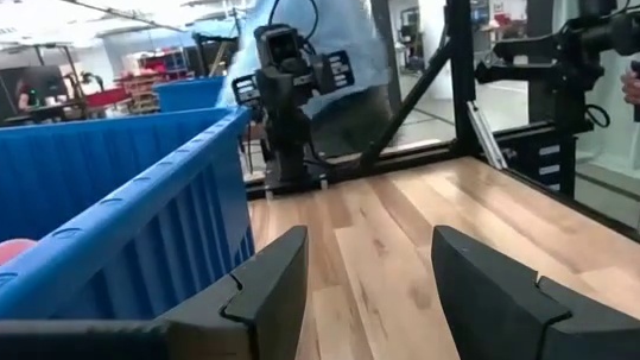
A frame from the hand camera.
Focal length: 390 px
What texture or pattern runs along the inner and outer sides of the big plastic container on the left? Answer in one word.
Ribbed
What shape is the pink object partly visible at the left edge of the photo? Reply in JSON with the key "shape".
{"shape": "rounded"}
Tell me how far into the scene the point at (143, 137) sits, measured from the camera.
The estimated depth of the point at (143, 137) from the camera is 49.3 cm.
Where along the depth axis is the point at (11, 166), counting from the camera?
The point at (11, 166) is at a depth of 50.8 cm.
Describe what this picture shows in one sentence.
A robot's black gripper fingers reach over a wooden tabletop beside a large blue bin, with other black robot arms and a cluttered workspace in the background.
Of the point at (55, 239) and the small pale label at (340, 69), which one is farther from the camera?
Comparing the small pale label at (340, 69) with the point at (55, 239), the object at greater depth is the small pale label at (340, 69).
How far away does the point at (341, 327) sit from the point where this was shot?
The photo places the point at (341, 327) at a depth of 36.4 cm.
